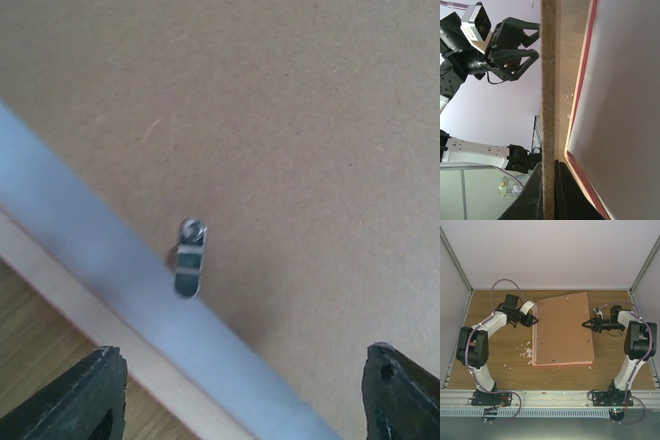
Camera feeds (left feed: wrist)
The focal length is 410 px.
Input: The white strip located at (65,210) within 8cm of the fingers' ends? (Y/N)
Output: N
